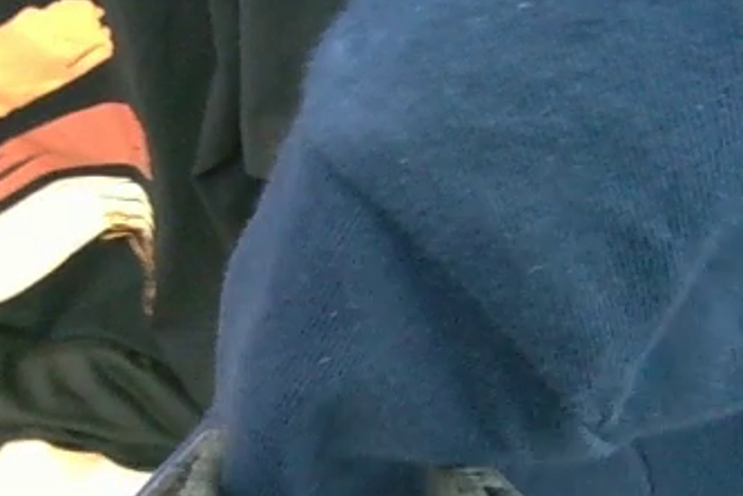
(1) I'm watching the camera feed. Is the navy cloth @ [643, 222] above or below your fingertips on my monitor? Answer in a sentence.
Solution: In the photo, the navy cloth @ [643, 222] is above the fingertips.
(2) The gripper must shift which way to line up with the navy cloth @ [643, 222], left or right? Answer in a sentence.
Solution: From the hand's current position, the navy cloth is to the right.
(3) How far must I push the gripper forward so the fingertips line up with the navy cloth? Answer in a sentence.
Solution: Measured along the approach axis, the fingertips are short of the navy cloth by 0.8 cm.
